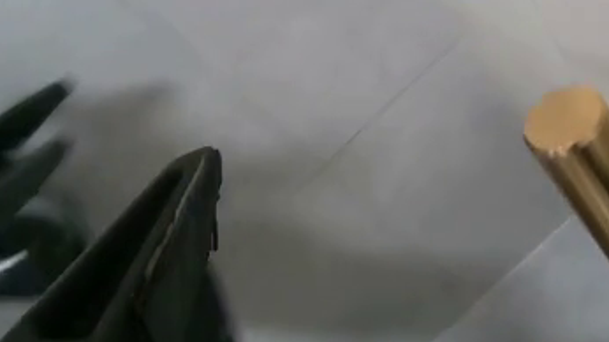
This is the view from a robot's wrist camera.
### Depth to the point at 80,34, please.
55.7cm

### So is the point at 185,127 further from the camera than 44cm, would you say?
yes

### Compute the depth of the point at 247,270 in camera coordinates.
72.2cm

